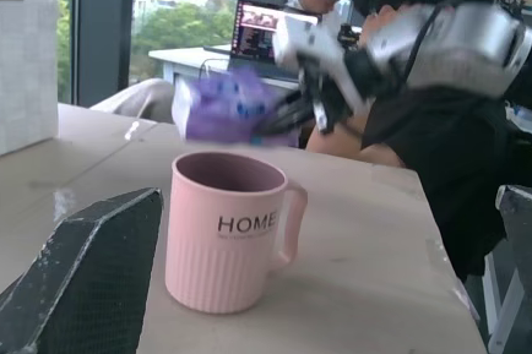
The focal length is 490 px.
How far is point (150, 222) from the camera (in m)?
0.09
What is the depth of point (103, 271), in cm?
7.0
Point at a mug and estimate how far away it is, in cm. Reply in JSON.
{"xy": [229, 197], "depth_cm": 29.6}
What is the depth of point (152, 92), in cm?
96.7
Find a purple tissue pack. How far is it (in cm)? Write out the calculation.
Pixel: (218, 108)
Edges: (233, 142), (238, 70)
Apparent size = sqrt((238 - 233)^2 + (142 - 70)^2) = 72 px
Real size ≈ 6.4 cm
Distance from the camera = focal length * real size / apparent size = 490 * 6.4 / 72 = 43.6 cm
